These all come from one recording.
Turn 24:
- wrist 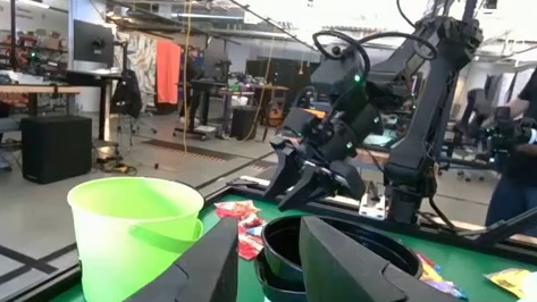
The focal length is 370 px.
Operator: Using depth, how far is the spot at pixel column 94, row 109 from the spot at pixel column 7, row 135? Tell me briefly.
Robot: Roughly 0.87 metres.
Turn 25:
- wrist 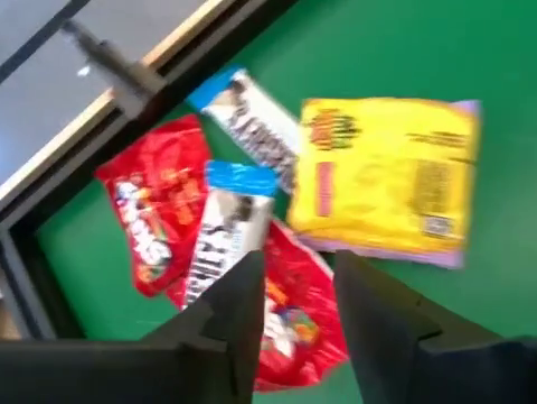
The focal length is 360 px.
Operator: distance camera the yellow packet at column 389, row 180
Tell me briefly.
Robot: Maybe 0.17 metres.
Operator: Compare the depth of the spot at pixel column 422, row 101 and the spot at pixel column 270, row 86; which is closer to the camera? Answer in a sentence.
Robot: The nearer one is the spot at pixel column 422, row 101.
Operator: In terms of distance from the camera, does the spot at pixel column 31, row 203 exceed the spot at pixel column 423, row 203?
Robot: yep
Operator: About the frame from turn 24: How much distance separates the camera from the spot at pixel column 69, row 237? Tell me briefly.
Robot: Roughly 2.19 metres.
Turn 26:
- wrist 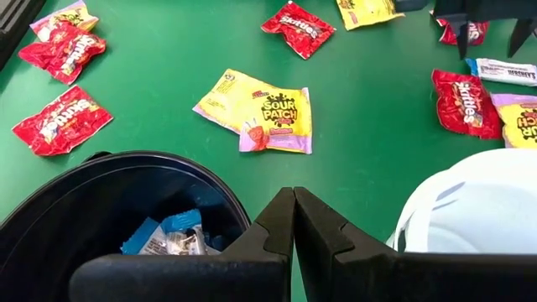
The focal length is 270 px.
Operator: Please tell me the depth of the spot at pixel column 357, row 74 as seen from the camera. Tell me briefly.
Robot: Around 0.34 metres.
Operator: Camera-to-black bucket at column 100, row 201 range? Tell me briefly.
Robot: 0.18 metres or so.
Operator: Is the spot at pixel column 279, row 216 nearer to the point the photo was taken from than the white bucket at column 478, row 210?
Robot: yep
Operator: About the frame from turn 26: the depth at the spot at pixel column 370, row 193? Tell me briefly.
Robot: Roughly 0.27 metres from the viewpoint.
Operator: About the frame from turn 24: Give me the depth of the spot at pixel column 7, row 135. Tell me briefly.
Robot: Close to 3.46 metres.
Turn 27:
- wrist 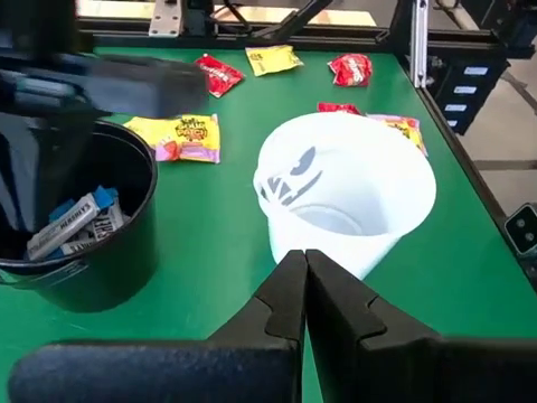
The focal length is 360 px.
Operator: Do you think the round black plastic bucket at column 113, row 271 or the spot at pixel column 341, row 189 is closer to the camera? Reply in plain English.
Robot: Should be the round black plastic bucket at column 113, row 271.
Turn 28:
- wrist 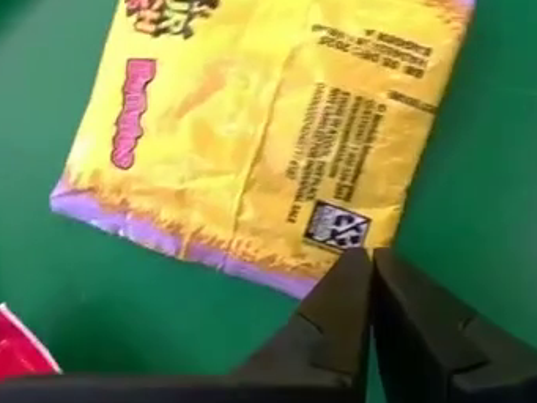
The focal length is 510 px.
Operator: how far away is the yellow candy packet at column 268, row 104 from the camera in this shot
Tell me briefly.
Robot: Approximately 0.11 metres.
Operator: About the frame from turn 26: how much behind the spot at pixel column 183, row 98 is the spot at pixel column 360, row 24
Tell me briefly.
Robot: Just about 0.06 metres.
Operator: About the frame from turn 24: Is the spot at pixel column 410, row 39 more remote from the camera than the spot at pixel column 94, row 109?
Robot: nope
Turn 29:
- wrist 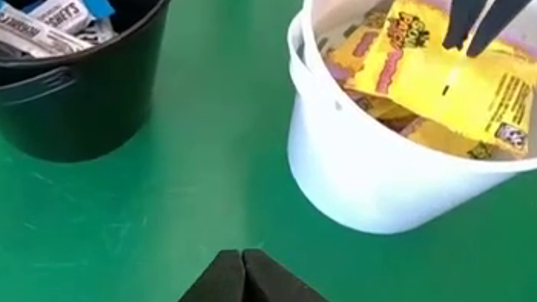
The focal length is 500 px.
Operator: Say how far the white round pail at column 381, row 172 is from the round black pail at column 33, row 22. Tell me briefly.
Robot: Roughly 0.22 metres in a straight line.
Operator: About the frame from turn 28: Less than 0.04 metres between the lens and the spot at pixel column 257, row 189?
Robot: nope
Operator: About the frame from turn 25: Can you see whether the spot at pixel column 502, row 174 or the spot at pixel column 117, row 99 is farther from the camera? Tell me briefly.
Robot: I think the spot at pixel column 117, row 99.
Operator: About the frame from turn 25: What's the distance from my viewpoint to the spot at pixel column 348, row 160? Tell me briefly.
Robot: It's roughly 0.17 metres from the lens.
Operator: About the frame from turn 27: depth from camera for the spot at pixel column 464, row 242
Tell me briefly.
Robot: Close to 0.40 metres.
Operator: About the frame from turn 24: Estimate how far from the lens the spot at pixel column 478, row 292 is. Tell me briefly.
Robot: Its depth is about 0.53 metres.
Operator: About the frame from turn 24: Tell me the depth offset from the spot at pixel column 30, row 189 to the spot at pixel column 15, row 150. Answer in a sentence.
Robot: The spot at pixel column 15, row 150 sits 0.53 metres further back.
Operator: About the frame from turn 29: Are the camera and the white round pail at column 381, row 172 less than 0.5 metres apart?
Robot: yep
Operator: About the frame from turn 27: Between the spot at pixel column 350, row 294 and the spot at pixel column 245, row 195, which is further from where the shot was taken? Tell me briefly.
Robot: I think the spot at pixel column 245, row 195.
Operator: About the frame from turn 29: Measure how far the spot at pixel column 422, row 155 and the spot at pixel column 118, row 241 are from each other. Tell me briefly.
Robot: The distance is about 0.18 metres.
